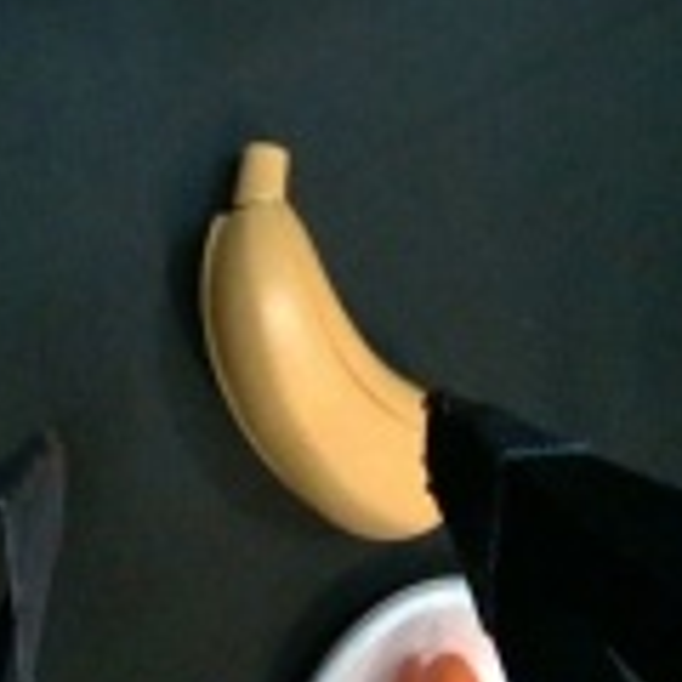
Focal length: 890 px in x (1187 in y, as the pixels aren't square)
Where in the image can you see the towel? No towel in view, so I can't say.
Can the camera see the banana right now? yes
